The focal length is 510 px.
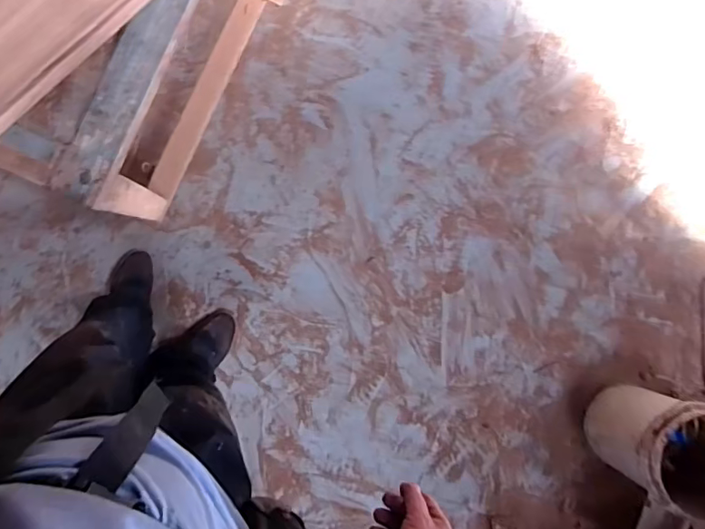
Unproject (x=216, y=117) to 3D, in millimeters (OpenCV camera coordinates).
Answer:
(-345, -371, 1216)

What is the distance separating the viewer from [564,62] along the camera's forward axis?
4.569ft

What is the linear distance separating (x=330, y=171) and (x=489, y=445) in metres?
0.831

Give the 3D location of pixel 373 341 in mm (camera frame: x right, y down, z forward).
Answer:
(45, 196, 1365)

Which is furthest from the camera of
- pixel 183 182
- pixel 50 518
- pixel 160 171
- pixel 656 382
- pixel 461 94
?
pixel 656 382

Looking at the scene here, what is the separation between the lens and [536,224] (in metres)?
1.455

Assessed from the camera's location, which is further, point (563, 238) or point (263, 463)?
point (563, 238)

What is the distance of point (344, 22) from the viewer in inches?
50.10

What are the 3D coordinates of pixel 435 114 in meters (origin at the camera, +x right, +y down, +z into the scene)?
(0.209, -0.399, 1.372)

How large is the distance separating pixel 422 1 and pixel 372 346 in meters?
0.895

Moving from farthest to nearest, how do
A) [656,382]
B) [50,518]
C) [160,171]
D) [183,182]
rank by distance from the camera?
[656,382] > [183,182] > [160,171] > [50,518]

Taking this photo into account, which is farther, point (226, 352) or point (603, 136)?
point (603, 136)

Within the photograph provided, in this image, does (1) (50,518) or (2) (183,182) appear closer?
(1) (50,518)

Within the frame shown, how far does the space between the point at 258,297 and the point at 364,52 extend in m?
0.688

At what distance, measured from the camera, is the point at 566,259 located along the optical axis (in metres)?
1.478

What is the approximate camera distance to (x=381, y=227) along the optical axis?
4.437ft

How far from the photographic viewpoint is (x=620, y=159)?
142.9 cm

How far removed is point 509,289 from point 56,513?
51.20 inches

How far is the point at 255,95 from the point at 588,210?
931 millimetres

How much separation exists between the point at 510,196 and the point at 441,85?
1.151 feet

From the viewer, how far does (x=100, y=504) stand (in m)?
0.303

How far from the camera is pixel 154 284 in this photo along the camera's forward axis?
3.965ft

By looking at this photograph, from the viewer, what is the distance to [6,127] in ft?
1.608
